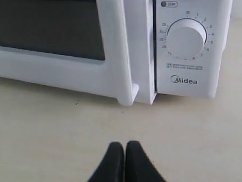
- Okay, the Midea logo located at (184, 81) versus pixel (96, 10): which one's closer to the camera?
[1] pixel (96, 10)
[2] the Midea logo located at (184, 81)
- 1
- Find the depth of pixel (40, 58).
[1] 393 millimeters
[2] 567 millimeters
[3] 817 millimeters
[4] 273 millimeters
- 1
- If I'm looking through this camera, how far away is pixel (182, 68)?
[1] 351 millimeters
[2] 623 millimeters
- 1
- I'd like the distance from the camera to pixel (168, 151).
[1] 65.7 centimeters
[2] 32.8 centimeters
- 2
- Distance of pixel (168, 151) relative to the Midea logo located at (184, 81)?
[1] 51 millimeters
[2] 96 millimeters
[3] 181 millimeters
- 2
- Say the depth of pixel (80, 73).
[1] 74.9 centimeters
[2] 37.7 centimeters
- 2
